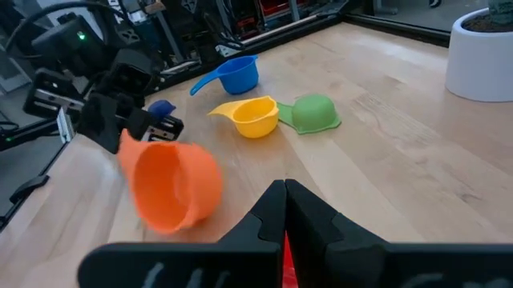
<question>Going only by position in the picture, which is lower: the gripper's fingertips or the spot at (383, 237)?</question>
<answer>The spot at (383, 237).</answer>
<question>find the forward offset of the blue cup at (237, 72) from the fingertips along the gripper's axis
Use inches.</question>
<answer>15.6in.</answer>
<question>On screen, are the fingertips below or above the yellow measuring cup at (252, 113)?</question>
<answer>Below.</answer>
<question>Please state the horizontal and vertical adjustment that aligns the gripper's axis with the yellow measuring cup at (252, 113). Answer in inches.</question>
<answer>0.8in left, then 1.2in down.</answer>
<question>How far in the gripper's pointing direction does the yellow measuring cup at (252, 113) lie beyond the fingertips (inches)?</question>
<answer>10.7in.</answer>
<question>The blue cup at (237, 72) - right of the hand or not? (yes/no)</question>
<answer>No.</answer>
